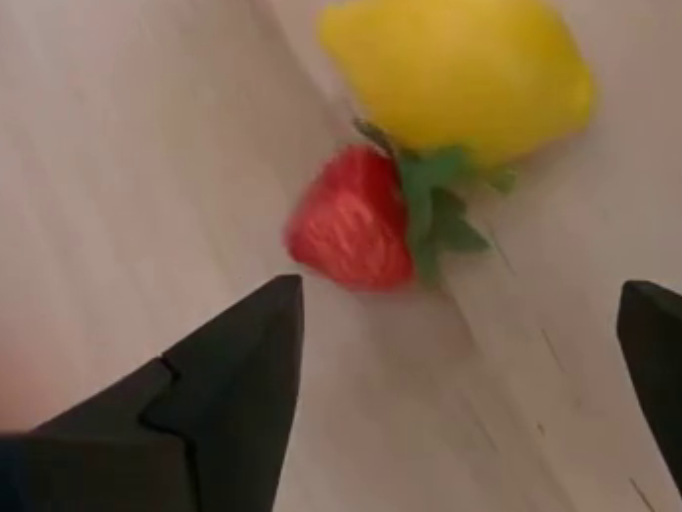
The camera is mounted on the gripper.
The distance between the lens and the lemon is 12.1 centimetres.
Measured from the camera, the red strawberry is 13.0 centimetres away.
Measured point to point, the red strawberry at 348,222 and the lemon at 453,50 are 4.0 centimetres apart.
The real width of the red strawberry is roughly 2.6 centimetres.
